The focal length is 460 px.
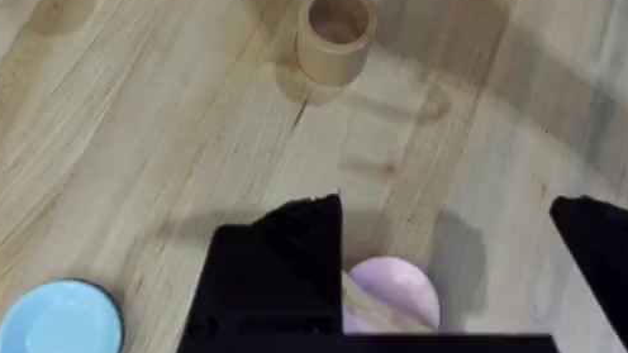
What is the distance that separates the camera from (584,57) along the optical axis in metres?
0.398

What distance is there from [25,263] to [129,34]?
18.9 cm

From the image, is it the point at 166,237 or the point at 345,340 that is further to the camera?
the point at 166,237

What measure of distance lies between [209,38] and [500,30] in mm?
252

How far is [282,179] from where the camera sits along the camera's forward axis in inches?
14.25

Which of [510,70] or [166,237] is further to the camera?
[510,70]

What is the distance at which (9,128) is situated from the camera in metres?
0.360

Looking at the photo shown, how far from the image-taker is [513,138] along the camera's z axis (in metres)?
0.379

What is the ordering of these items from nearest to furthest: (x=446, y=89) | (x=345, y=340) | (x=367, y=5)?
1. (x=345, y=340)
2. (x=367, y=5)
3. (x=446, y=89)

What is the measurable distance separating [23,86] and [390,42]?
29.3cm

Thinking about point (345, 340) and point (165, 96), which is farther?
point (165, 96)

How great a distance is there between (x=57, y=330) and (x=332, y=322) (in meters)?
0.277

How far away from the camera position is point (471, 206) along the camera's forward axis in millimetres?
364

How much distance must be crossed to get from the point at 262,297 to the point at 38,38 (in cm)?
34.4

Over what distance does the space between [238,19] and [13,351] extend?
290 millimetres

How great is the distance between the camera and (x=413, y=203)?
36.3cm

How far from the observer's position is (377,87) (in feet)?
1.254

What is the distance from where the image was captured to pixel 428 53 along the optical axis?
1.282 ft

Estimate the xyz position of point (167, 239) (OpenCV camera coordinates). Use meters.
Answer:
(-0.107, 0.047, 0.348)

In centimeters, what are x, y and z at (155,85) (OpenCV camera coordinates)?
(-12.5, -7.2, 37.3)

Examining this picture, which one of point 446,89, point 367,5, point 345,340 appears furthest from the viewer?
point 446,89

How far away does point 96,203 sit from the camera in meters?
0.352

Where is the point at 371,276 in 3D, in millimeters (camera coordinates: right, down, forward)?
(43, 74, 341)
